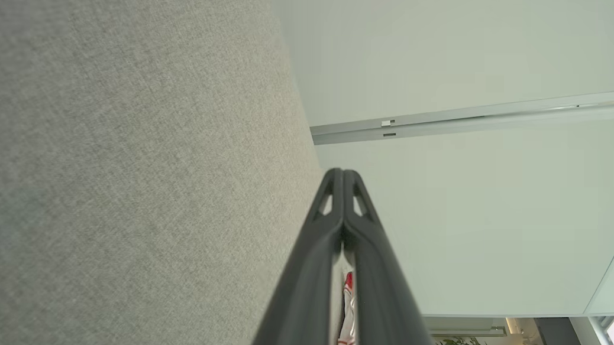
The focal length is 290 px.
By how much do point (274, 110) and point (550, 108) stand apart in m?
0.74

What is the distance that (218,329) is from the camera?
218 millimetres

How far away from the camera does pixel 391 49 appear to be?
647 millimetres

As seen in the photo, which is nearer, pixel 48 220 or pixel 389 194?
pixel 48 220

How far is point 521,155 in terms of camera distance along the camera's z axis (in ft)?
2.45

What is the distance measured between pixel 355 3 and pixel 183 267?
2.026 feet

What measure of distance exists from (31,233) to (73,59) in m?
0.08

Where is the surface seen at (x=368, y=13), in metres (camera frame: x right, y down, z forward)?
(0.132, -0.348, 0.609)

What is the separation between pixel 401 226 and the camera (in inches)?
38.50

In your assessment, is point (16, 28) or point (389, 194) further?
point (389, 194)

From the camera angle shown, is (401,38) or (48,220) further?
(401,38)

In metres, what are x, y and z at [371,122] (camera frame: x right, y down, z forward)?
(0.178, -0.138, 0.786)

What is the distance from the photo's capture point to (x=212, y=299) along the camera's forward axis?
0.21m

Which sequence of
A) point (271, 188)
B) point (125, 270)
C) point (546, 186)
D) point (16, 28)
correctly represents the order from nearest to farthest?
point (16, 28) < point (125, 270) < point (271, 188) < point (546, 186)

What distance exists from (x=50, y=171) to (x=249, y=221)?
6.01 inches

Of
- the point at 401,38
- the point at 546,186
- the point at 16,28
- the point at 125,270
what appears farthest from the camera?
the point at 546,186

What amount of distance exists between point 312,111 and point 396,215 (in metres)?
0.45

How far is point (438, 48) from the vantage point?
62.6 cm

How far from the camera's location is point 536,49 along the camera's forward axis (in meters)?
0.59

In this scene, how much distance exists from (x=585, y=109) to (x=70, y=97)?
965mm

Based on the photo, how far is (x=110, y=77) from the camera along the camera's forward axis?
0.15m

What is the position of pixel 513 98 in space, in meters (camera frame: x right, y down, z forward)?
(0.511, -0.184, 0.665)

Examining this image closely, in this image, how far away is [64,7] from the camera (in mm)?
129
